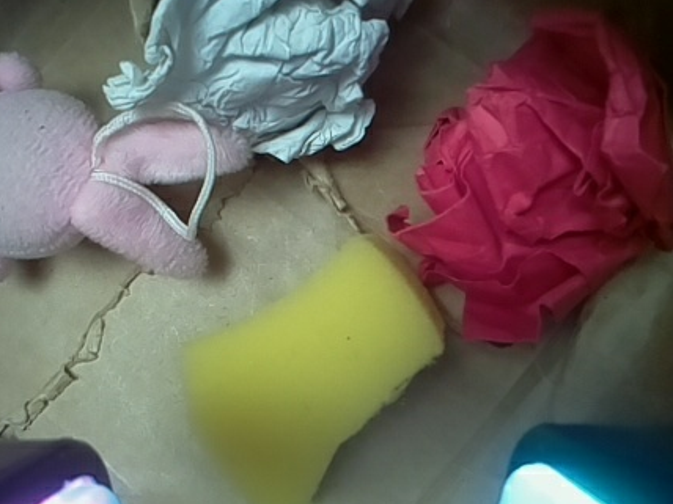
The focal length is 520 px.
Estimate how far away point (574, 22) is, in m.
0.083
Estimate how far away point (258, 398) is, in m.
0.100
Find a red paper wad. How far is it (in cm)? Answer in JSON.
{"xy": [551, 198], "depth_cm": 9.5}
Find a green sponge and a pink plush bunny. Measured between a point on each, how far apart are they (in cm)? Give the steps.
Green sponge: at (308, 371), depth ≈ 9.9 cm
Pink plush bunny: at (10, 176), depth ≈ 10.0 cm
Difference across the image ≈ 7.0 cm
Depth difference = 10.0 - 9.9 = 0.1 cm
Distance = √(difference across the image² + depth difference²) = √(7.0² + 0.1²) = 7.0 cm
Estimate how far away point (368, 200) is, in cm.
13.1
